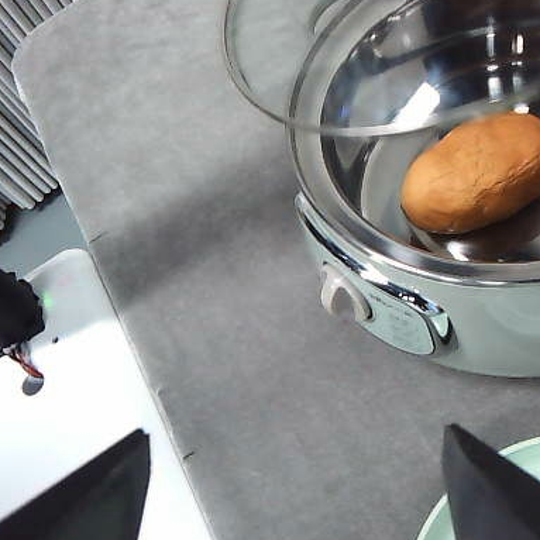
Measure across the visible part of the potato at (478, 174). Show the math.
True size ≈ 5.9 cm
Edge pixels: (455, 127), (501, 219)
Size in the image = sqrt((501 - 455)^2 + (219 - 127)^2) = 103 px
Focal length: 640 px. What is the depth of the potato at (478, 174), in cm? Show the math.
Distance from the camera = focal length * true size / size in the image = 640 * 5.9 / 103 = 36.7 cm
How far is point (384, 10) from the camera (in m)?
0.39
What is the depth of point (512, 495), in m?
0.10
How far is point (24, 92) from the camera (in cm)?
67.5
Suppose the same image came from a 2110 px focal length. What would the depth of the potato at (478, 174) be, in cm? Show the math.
Distance from the camera = focal length * true size / size in the image = 2110 * 5.9 / 103 = 120.9 cm
